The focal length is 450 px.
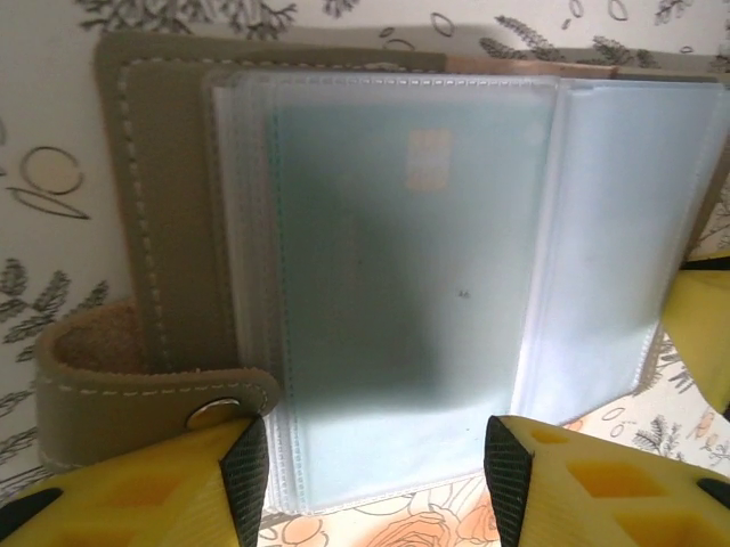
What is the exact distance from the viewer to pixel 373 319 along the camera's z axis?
92mm

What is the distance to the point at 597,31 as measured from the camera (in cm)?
10.1

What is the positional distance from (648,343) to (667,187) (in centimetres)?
5.8

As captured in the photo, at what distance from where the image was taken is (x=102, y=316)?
75 mm

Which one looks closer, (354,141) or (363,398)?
(354,141)

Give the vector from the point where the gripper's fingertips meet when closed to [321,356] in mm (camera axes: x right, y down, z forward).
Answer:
(-11, -18, -4)

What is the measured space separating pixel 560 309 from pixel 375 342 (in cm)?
5.5

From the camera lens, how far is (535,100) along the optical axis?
9.2 centimetres

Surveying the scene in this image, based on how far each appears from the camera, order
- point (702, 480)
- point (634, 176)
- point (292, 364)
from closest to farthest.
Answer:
point (702, 480), point (292, 364), point (634, 176)

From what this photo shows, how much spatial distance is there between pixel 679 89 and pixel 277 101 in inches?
4.07

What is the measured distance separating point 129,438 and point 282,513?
0.175 feet

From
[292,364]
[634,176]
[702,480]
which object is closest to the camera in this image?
[702,480]

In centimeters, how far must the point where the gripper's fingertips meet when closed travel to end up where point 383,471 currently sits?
2.4

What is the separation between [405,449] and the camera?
11.1 cm

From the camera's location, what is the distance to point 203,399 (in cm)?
7.5

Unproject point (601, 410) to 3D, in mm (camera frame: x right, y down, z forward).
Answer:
(84, 49, 159)

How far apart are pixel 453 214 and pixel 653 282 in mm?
83

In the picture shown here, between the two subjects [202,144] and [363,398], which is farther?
[363,398]

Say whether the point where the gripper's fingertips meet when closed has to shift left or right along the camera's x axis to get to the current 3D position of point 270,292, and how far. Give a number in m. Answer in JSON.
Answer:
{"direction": "left", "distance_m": 0.020}

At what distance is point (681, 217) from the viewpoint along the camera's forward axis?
131mm

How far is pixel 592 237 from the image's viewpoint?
114 mm

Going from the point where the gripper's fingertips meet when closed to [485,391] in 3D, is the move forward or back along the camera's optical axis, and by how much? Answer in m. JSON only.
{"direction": "forward", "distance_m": 0.022}

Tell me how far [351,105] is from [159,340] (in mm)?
53

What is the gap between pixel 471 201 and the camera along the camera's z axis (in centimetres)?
9.3

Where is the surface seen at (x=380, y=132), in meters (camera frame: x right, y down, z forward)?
(0.002, -0.025, 0.079)

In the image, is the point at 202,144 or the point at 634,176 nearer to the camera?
the point at 202,144

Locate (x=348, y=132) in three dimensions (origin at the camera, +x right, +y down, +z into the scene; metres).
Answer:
(-0.004, -0.024, 0.077)
